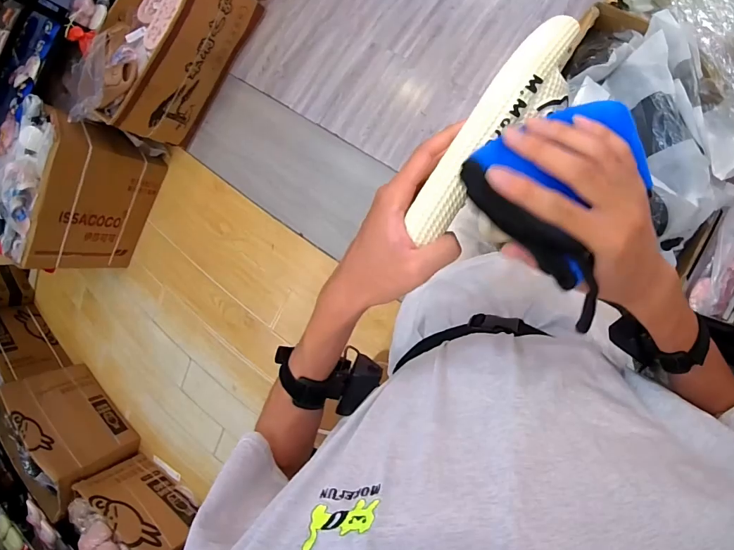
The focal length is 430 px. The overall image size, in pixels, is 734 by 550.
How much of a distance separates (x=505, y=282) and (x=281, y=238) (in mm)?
1306

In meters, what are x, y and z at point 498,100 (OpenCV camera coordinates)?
(0.089, -0.122, 0.273)

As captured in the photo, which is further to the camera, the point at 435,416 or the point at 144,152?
the point at 144,152

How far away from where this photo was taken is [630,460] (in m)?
0.24

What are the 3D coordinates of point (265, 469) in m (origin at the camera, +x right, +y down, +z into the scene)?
(-0.107, 0.188, 0.385)

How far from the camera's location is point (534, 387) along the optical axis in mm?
312

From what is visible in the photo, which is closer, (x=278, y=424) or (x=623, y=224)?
(x=623, y=224)

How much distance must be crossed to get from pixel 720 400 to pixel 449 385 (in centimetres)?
30.4

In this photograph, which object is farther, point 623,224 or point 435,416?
point 435,416

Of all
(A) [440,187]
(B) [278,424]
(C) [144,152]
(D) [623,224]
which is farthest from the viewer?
(C) [144,152]

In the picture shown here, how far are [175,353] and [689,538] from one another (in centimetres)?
215.6

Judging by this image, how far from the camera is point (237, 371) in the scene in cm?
184.7

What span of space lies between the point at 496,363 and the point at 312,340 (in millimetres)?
161

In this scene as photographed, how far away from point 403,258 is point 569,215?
12.9cm

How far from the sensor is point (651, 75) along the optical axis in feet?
1.90

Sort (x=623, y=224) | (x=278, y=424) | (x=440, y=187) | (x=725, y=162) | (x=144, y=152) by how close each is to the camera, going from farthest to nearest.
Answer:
(x=144, y=152)
(x=725, y=162)
(x=278, y=424)
(x=440, y=187)
(x=623, y=224)

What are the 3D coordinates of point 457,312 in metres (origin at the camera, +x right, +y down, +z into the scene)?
(0.106, 0.045, 0.506)

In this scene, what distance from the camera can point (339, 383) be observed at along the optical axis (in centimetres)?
42.1

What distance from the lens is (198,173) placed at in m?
1.89

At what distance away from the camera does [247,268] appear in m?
1.80

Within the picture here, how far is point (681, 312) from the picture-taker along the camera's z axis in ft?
0.98

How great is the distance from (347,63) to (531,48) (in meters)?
1.58

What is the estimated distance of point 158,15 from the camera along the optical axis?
137.7 cm
